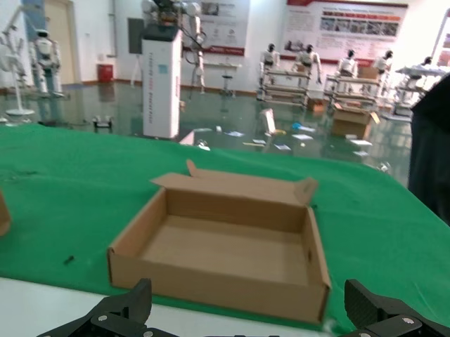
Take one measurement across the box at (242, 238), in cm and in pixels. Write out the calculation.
Actual size ≈ 23.9 cm
Opposite edges: (133, 220), (323, 252)
Size in pixels = sqrt((323 - 133)^2 + (252 - 220)^2) = 193 px
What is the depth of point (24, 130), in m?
0.839
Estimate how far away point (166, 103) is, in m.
2.430
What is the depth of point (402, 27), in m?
5.971
